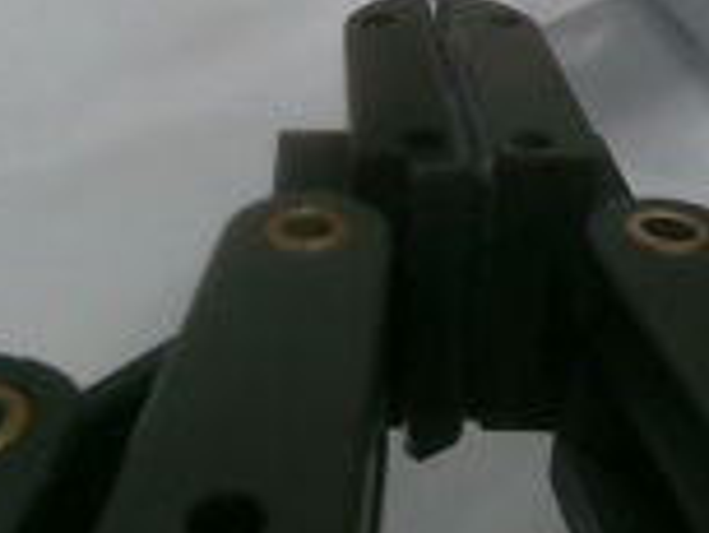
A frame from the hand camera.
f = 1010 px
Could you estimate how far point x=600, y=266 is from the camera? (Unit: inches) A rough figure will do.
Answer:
approx. 3 inches
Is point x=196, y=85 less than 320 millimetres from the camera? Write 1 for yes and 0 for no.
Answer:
1
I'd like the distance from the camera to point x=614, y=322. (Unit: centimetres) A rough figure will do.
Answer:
approx. 8 centimetres
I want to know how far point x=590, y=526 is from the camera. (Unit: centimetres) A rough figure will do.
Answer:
approx. 9 centimetres
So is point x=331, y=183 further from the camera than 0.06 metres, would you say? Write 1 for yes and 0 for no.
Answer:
1
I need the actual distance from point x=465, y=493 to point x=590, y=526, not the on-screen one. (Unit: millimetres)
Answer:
approx. 32 millimetres
